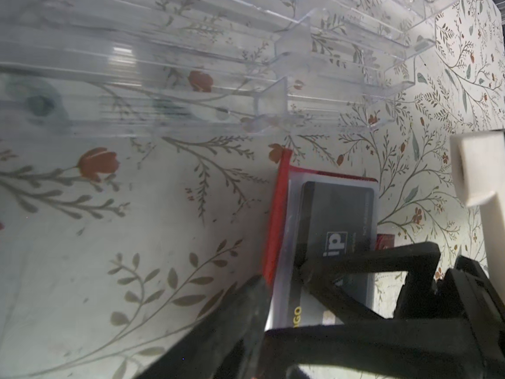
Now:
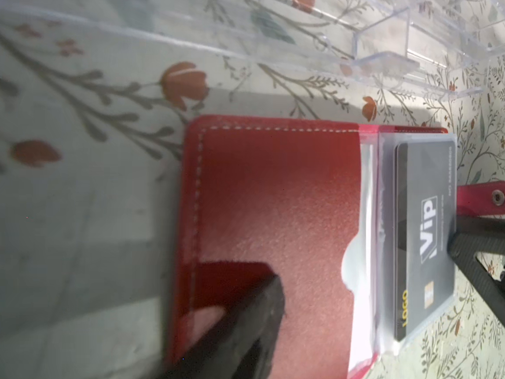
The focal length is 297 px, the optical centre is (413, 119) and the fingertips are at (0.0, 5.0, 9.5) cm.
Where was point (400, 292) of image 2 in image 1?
[292, 309]
